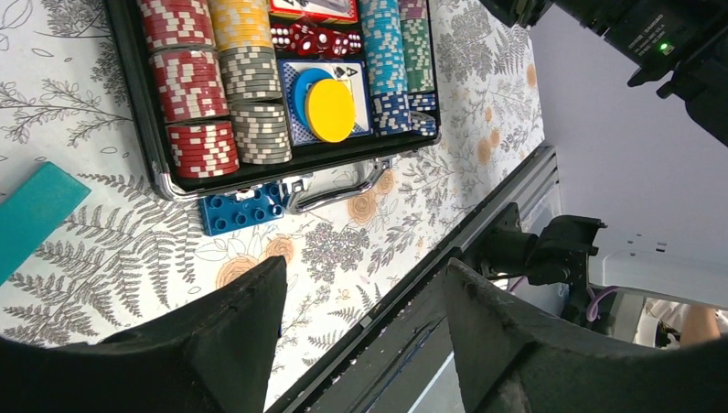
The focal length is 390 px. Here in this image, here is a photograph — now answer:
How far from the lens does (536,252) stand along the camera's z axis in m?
0.506

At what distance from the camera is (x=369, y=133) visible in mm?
366

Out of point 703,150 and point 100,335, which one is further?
point 703,150

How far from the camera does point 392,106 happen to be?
364 mm

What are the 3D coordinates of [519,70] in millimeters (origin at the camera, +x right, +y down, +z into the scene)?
(258, -225, 652)

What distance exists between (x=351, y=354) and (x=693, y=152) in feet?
2.104

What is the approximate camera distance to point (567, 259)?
0.480 meters

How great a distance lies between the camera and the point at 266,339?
119mm

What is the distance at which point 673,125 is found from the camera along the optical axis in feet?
2.065

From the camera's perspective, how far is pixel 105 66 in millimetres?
240

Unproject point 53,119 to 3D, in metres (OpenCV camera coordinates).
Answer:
(-0.176, -0.049, 0.223)

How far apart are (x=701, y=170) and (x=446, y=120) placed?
0.467m

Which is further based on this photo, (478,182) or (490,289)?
(478,182)

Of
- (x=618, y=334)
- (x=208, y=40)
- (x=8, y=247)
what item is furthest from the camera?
(x=618, y=334)

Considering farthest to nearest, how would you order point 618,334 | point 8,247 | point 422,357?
point 618,334 → point 422,357 → point 8,247

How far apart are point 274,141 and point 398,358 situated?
30.3 cm

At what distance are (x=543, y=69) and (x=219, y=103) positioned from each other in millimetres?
648

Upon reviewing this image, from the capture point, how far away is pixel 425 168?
18.82 inches

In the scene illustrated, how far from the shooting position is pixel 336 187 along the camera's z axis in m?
0.377

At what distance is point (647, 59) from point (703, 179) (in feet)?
1.566

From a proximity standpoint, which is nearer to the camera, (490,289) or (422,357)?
(490,289)

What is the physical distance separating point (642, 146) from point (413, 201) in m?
0.482

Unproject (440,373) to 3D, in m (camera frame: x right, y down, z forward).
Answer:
(0.101, 0.221, 0.514)
